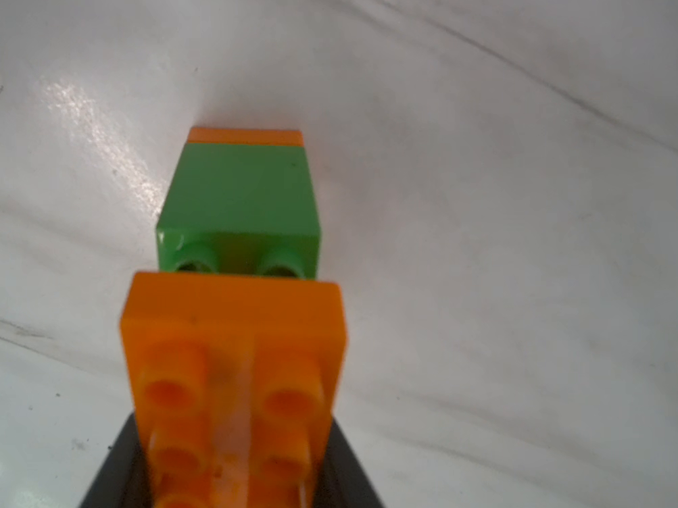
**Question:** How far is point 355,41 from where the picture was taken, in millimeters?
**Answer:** The camera is 113 mm from point 355,41.

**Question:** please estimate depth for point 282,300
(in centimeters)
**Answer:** Point 282,300 sits about 6.8 cm away.

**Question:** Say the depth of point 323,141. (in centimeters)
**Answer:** Maybe 12.6 cm.

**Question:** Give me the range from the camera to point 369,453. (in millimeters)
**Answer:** Depth: 205 mm.

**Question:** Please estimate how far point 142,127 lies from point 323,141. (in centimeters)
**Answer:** Estimated: 5.1 cm.

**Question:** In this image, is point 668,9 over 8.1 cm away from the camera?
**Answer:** Yep

